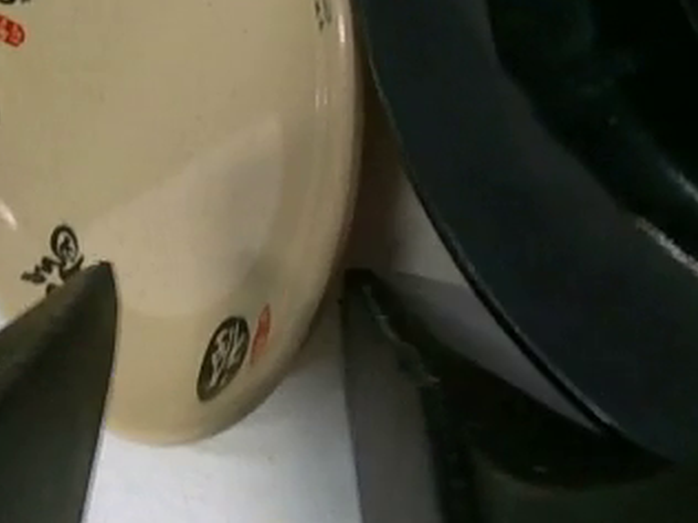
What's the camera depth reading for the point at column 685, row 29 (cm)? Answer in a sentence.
Seen from the camera, the point at column 685, row 29 lies at a depth of 9.8 cm.

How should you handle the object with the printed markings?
Gently, gripping it by the rim

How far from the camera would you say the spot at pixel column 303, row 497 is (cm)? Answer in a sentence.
From the viewpoint of this photo, the spot at pixel column 303, row 497 is 17.3 cm away.

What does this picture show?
A glossy cream plate with black and red markings sits on a white surface beside a dark, curved-rimmed object, with dark gripper fingers in the foreground.

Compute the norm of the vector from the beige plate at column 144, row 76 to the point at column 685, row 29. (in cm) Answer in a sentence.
The vector from the beige plate at column 144, row 76 to the point at column 685, row 29 has a length of 11.6 cm.

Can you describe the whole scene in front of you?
A shiny cream plate decorated with black and red character-like markings takes up the left side of the view, resting on a white surface. To its right is a large dark object with a wide curved rim. Two dark gripper fingers reach in from the bottom of the picture.

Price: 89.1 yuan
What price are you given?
The price given is 89.1 yuan.

